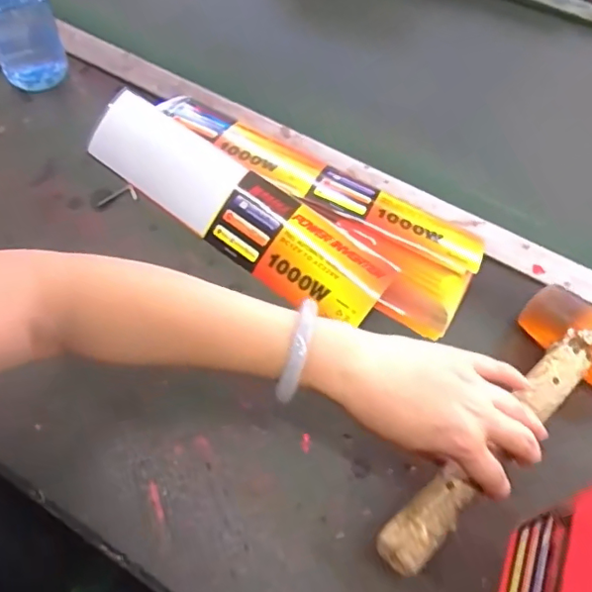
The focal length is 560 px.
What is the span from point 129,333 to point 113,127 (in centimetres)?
28.1

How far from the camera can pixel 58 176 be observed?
1.714ft

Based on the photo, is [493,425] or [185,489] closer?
[493,425]

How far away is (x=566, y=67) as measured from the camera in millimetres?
807

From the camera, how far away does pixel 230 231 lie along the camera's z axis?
1.720ft

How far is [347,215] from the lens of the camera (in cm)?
53.2

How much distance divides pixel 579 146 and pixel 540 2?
0.203 meters

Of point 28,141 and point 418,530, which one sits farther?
point 28,141

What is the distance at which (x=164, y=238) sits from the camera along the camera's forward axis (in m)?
0.524

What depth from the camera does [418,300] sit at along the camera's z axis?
509mm

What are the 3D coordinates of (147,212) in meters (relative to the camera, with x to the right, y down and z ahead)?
(-0.146, -0.082, 0.530)

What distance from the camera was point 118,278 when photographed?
1.166ft

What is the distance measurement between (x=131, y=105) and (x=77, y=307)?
282 mm

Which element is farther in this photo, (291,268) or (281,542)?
(291,268)

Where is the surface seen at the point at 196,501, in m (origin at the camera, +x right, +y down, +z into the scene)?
(-0.077, 0.157, 0.430)

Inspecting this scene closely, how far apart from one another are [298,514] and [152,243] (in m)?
0.273

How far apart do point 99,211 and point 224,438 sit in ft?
0.815

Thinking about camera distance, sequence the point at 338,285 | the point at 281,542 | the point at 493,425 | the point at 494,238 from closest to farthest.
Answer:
the point at 493,425 < the point at 281,542 < the point at 338,285 < the point at 494,238

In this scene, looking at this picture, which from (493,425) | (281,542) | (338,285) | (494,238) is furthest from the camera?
(494,238)

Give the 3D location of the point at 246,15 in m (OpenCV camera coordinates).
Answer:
(-0.111, -0.623, 1.192)

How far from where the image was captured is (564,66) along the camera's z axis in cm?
80.8

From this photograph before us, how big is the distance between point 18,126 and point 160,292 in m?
0.332

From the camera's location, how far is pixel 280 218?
1.717 feet
